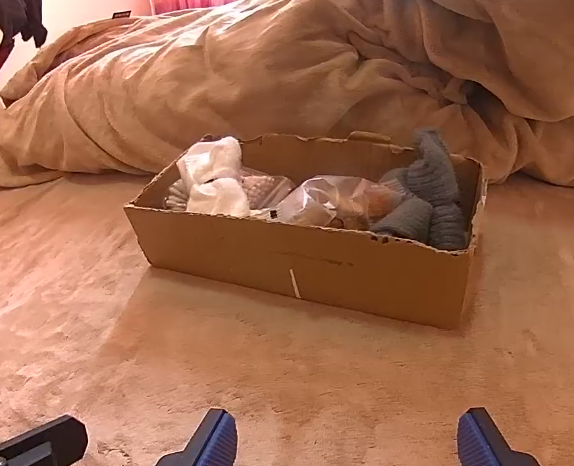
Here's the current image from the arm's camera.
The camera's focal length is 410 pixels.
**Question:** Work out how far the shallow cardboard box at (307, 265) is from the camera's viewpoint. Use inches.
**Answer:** 10.0

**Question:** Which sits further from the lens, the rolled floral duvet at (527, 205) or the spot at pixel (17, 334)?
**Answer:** Not found

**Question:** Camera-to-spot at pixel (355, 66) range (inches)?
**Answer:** 15.2

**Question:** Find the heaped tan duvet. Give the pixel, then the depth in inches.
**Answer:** (452, 48), 13.4 inches

